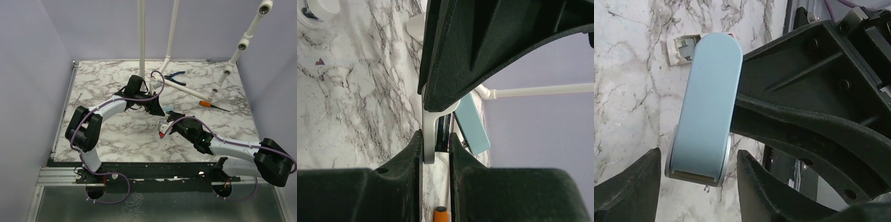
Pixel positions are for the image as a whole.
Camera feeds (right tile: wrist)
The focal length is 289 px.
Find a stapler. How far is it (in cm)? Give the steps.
Pixel: (709, 103)
Opposite edges: (696, 183), (713, 32)
Size in the image = sqrt((713 - 696)^2 + (183 - 32)^2) = 152 px
True size: about 6.6 cm
Depth = focal length * true size / size in the image = 289 * 6.6 / 152 = 12.5 cm
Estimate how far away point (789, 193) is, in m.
0.089
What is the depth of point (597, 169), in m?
0.247
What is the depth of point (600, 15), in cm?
26.9
